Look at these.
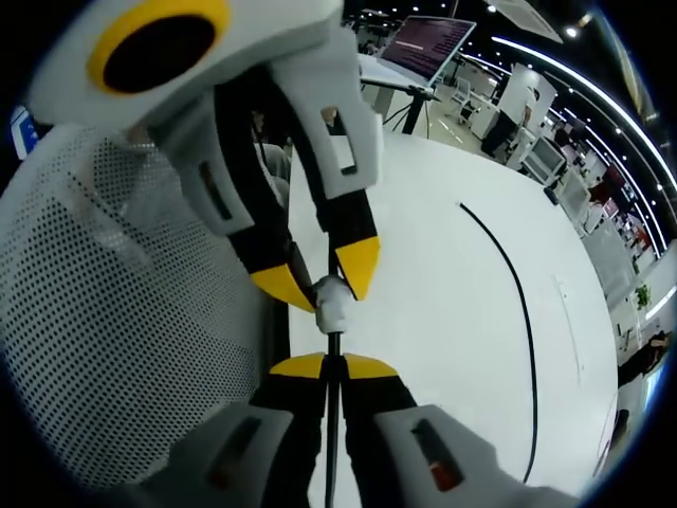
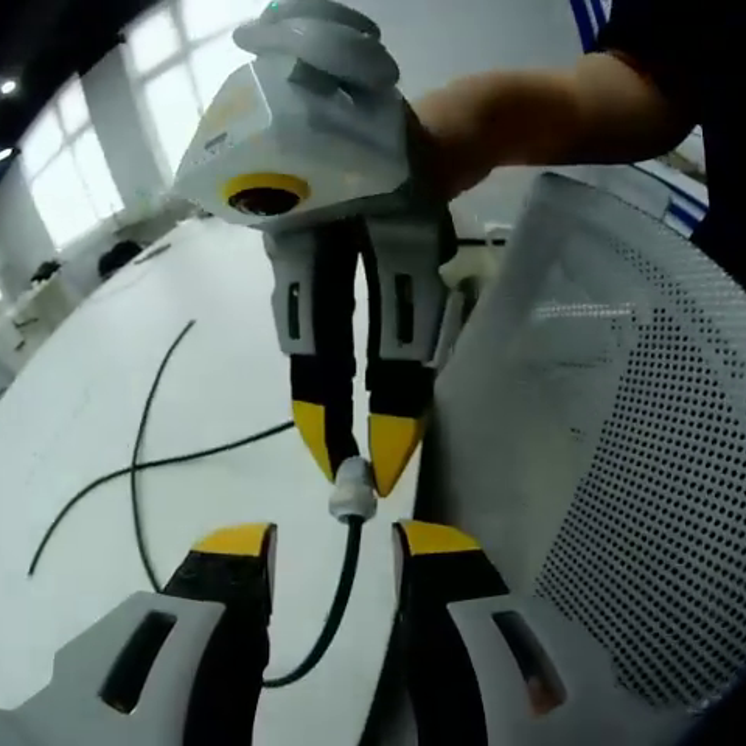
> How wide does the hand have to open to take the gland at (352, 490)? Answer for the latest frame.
Approximately 0.018m.
